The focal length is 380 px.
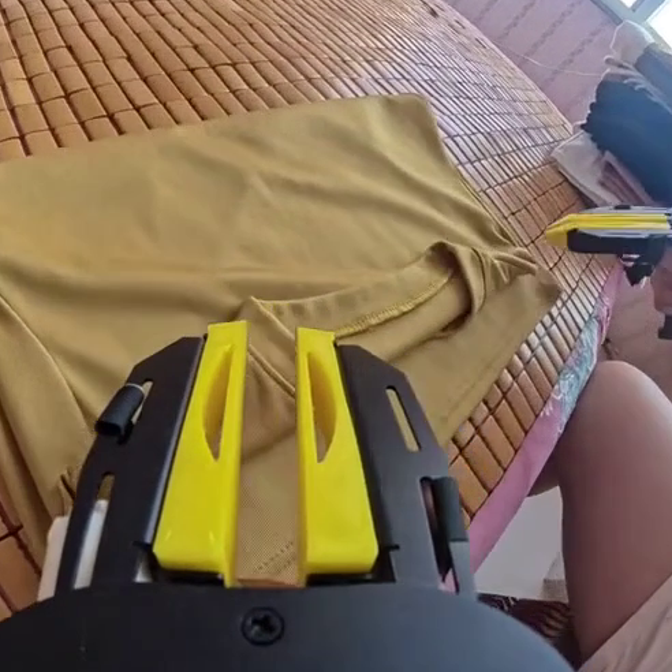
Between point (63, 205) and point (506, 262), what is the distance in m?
0.522

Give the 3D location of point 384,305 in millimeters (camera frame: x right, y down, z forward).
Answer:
(48, -30, 376)

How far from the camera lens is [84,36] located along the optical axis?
0.350 metres

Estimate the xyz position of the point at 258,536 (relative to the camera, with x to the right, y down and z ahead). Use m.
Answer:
(-0.052, 0.144, 0.251)

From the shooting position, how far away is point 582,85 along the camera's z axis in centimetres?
152.8

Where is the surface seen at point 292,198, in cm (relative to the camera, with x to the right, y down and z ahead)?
(-4.2, -14.1, 37.7)

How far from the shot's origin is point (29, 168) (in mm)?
257

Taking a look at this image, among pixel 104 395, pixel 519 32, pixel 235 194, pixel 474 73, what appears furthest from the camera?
pixel 519 32

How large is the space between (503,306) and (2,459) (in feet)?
1.748

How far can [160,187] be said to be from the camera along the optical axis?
31.9 cm

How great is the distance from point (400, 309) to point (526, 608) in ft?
2.033

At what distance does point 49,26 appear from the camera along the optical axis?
1.074 feet

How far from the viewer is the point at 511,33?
1.602m

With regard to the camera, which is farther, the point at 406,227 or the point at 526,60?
the point at 526,60

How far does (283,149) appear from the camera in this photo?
398mm

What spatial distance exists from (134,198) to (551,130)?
1.227 meters

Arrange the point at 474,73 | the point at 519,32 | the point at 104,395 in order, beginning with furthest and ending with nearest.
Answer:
the point at 519,32
the point at 474,73
the point at 104,395

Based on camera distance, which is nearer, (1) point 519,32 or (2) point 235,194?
(2) point 235,194

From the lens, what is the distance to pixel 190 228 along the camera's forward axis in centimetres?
31.6

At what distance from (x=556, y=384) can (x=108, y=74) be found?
28.27 inches

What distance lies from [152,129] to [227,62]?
0.198 meters

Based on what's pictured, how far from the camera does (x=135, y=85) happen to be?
0.359 m

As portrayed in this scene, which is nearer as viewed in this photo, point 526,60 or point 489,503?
point 489,503
